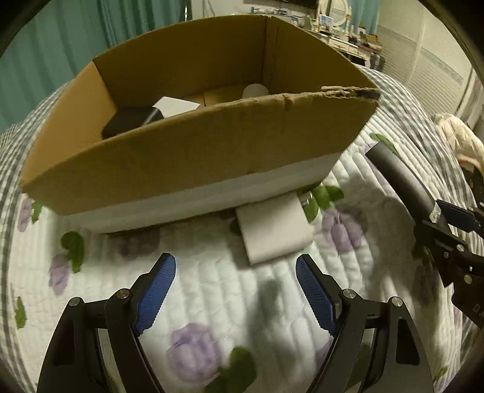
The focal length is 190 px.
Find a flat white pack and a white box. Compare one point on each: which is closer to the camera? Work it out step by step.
Flat white pack: pixel (273, 231), depth ≈ 13.1 cm
White box: pixel (177, 105), depth ≈ 17.5 cm
Comparison: 13.1 < 17.5
Answer: flat white pack
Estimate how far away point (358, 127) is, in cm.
8.5
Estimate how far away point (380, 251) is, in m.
0.124
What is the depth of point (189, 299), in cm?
12.2
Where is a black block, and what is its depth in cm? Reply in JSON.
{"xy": [132, 122], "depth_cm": 14.6}
